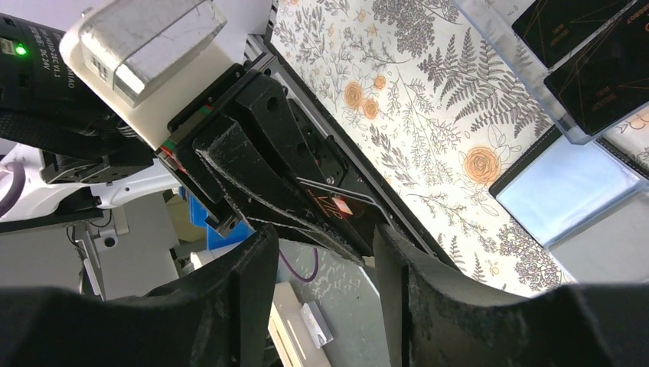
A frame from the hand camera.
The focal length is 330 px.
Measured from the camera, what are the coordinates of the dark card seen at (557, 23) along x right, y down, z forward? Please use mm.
(188, -134, 268)
